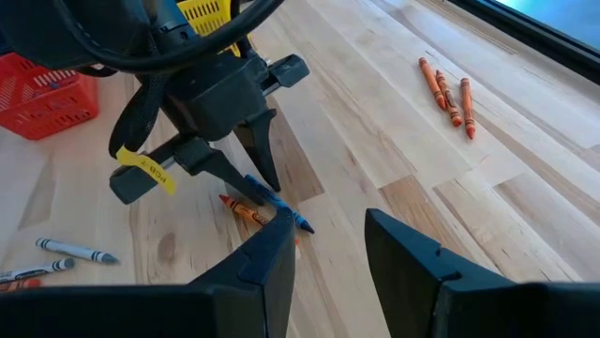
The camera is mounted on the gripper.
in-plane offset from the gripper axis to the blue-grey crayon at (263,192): Left 51 mm, down 67 mm.
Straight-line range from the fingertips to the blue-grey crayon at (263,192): 189 mm.
